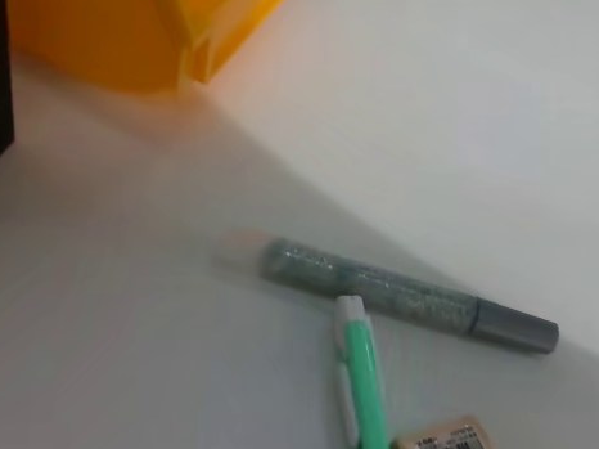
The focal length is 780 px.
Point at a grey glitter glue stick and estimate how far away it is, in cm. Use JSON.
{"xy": [286, 261], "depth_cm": 29.0}
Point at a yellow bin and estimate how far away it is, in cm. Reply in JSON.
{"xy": [134, 4], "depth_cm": 27.2}
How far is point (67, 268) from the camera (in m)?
0.273
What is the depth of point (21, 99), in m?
0.313
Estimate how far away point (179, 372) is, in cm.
26.0
